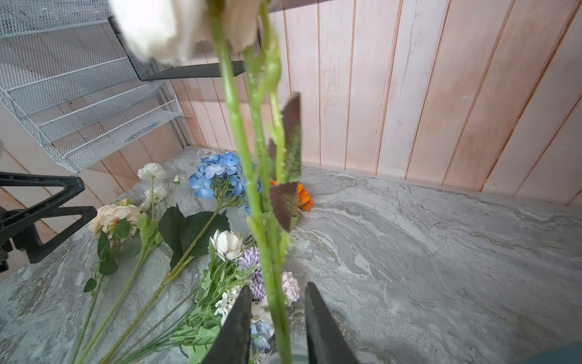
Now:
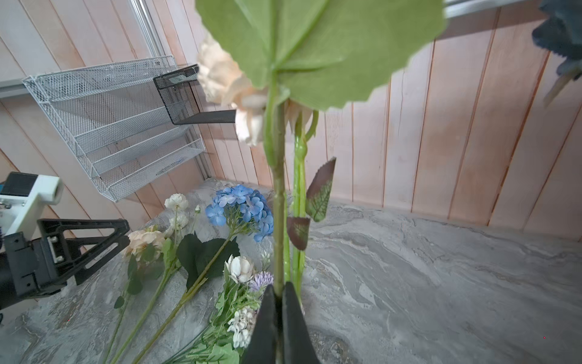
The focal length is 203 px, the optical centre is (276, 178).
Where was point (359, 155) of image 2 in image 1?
[355, 118]
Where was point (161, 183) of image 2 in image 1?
[133, 152]
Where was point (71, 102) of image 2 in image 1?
[0, 47]
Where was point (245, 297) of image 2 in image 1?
[234, 276]
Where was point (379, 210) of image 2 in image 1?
[373, 178]
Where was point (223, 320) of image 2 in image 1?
[210, 301]
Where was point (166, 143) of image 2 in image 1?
[134, 104]
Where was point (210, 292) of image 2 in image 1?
[195, 268]
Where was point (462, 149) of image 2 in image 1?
[468, 111]
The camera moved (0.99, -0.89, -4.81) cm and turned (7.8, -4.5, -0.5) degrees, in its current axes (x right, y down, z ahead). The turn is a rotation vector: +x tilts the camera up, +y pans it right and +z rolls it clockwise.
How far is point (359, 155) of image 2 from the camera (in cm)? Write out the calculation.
Match in image 1: (355, 118)
Lens distortion: small
With the camera's turn undone = (355, 118) rotated by (-7.8, 4.5, 0.5) degrees = (372, 146)
Shift in x = 372 - 359 = 13 px
Pixels from centre = 372 - 276 = 96 px
Depth = (focal length * move right - pixels from centre * move ahead) / shift = (203 * 0.99 - 96 * (-4.81)) / 13 = (200.97 - (-461.76)) / 13 = 662.73 / 13 = 51.0 cm
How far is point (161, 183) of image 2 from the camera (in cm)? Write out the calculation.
Match in image 1: (133, 152)
Lens distortion: small
With the camera's turn undone = (133, 152) rotated by (-7.8, 4.5, 0.5) degrees = (157, 179)
Shift in x = 157 - 161 = -4 px, too small to triangulate
Estimated depth: about 78.2 cm
